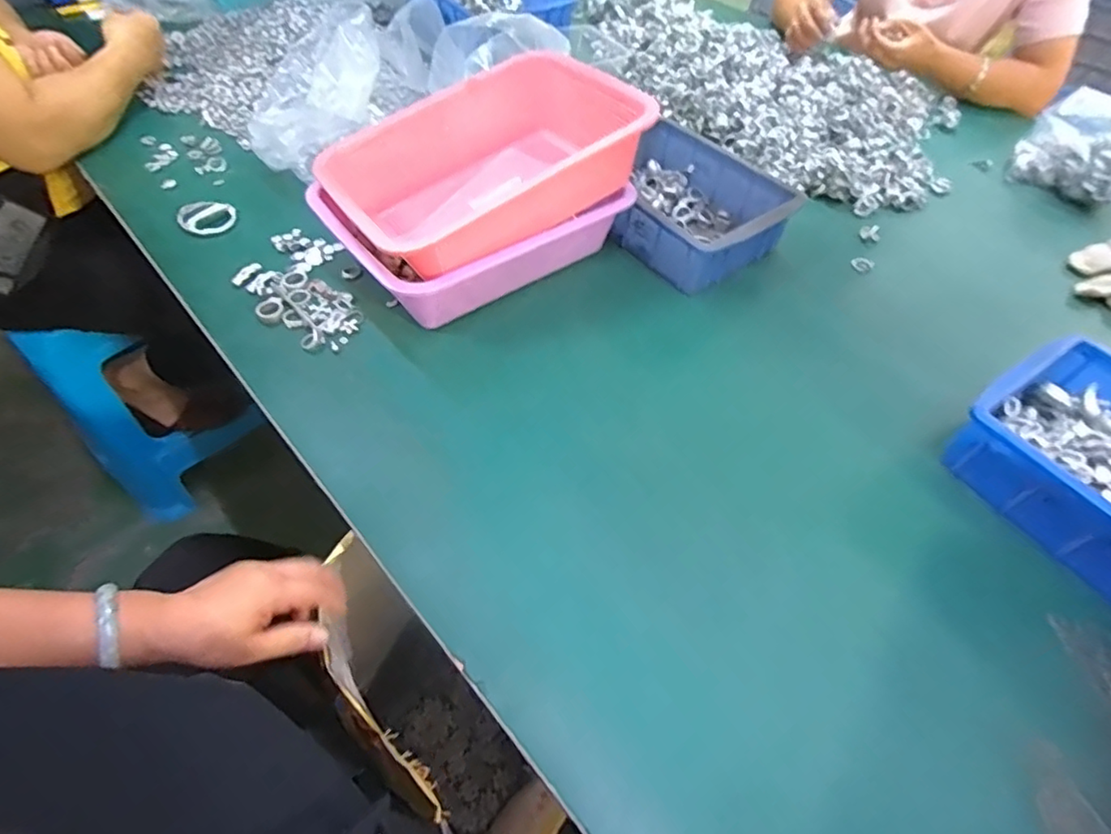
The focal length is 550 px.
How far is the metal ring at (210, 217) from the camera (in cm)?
66.4
